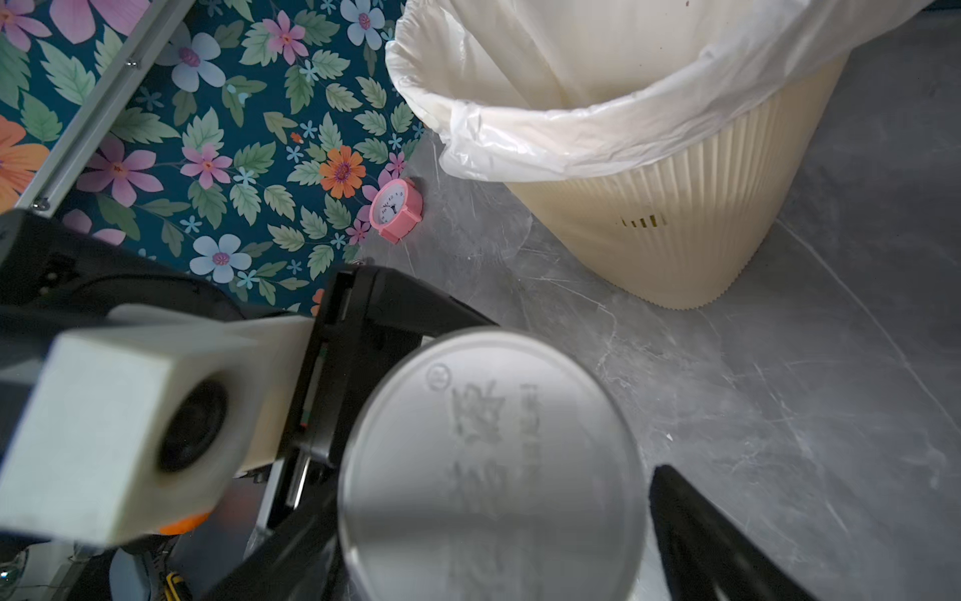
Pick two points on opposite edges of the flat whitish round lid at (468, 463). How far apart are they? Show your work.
True size: about 6.8 cm
Opposite edges: (342, 463), (641, 463)
Size in the image = 641 - 342 = 299 px
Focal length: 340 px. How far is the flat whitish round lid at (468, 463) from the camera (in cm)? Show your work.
Distance from the camera = focal length * true size / size in the image = 340 * 6.8 / 299 = 7.7 cm
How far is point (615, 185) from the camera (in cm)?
17.1
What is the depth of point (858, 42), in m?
0.125
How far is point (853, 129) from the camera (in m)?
0.341
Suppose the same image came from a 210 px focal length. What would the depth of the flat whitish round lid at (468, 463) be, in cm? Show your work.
Distance from the camera = focal length * true size / size in the image = 210 * 6.8 / 299 = 4.8 cm
